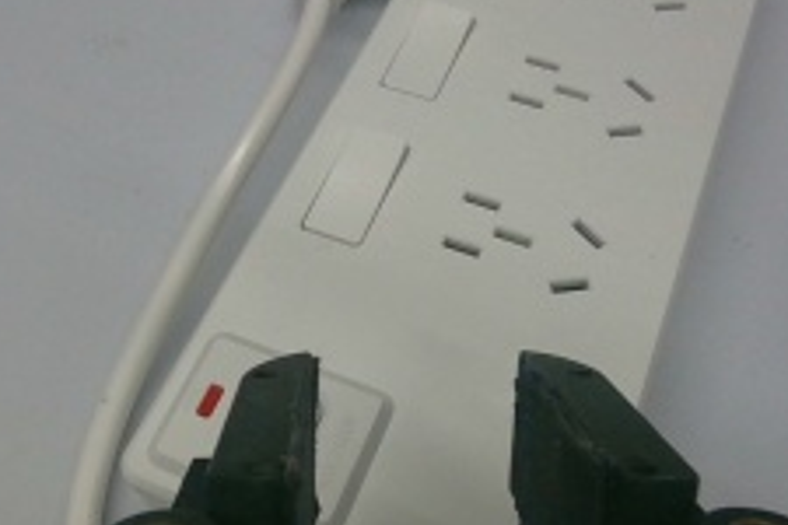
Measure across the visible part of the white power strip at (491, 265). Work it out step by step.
Physical size ~ 8.3 cm
Endpoints: (275, 199), (660, 317)
Size in pixels = sqrt((660 - 275)**2 + (317 - 199)**2) = 403 px
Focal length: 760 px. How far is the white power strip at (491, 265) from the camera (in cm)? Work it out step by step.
Distance from the camera = focal length * physical size / size in pixels = 760 * 8.3 / 403 = 15.7 cm
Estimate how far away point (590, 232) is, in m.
0.16
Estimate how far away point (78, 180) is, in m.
0.20
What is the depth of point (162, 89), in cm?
21.2
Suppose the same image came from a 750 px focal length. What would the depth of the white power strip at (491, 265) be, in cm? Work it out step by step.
Distance from the camera = focal length * physical size / size in pixels = 750 * 8.3 / 403 = 15.4 cm
